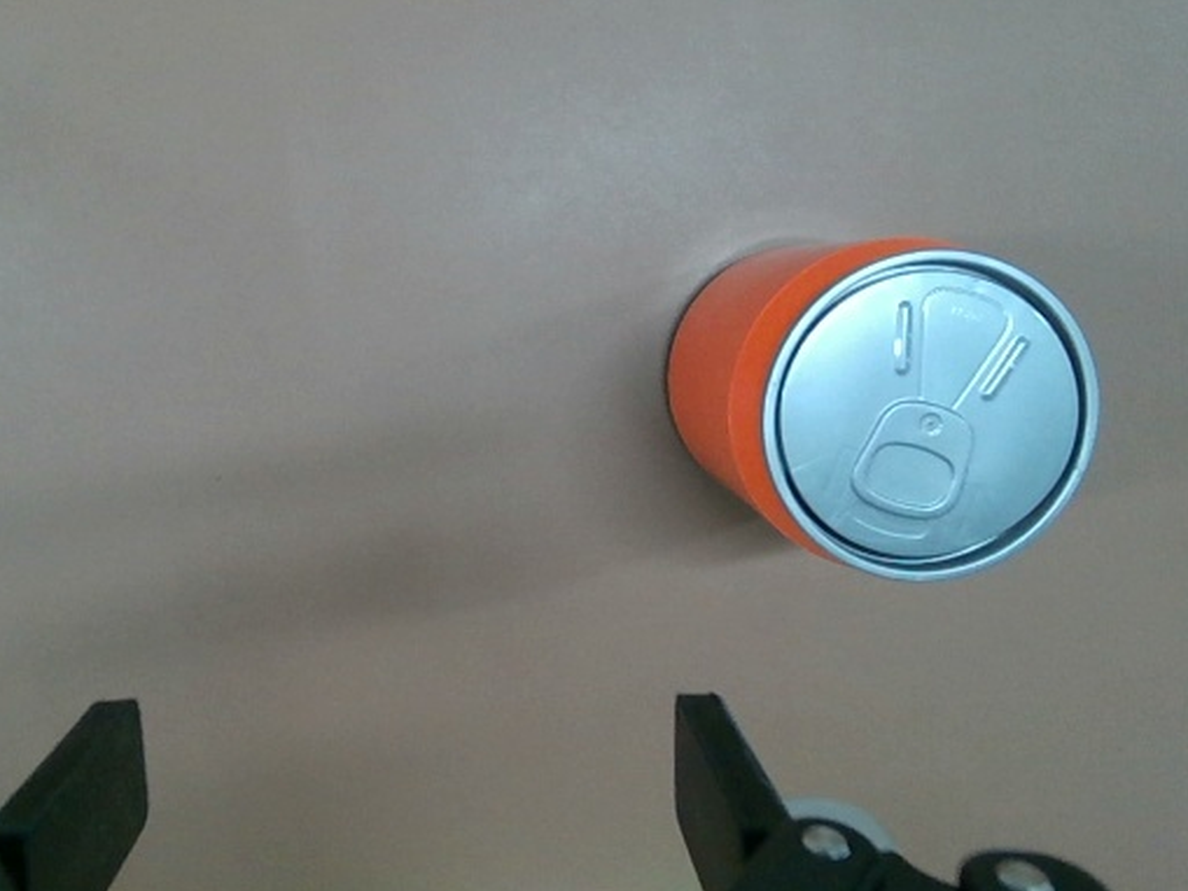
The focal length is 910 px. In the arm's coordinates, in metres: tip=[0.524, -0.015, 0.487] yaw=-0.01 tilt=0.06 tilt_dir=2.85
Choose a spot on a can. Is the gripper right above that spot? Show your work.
Can: at (888, 390)
Spot straight below the gripper: (486, 396)
Error right in the image ≈ 0.204 m
Error up in the image ≈ 0.025 m
Image right, in the arm's axes = (cos(yaw), sin(yaw)) = (cos(-0.01), sin(-0.01)) = (1.000, -0.010)
Image up, in the arm's axes = (-sin(yaw), cos(yaw)) = (0.010, 1.000)
Move = error right × image right + error up × image up = 0.204 × (1.000, -0.010) + 0.025 × (0.010, 1.000) = (0.204, 0.023) m
Goal = tip + move = (0.524, -0.015) + (0.204, 0.023) = (0.728, 0.008) m
Distance to move = √(0.204² + 0.023²) = 0.205 m
Lined up (within 0.02 m)? 0.205 ≥ 0.02, so no
